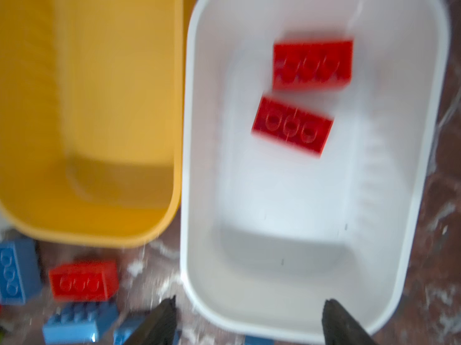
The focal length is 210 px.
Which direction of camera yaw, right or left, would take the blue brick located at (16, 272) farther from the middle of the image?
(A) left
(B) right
B
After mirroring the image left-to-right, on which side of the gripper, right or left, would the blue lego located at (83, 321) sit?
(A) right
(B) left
A
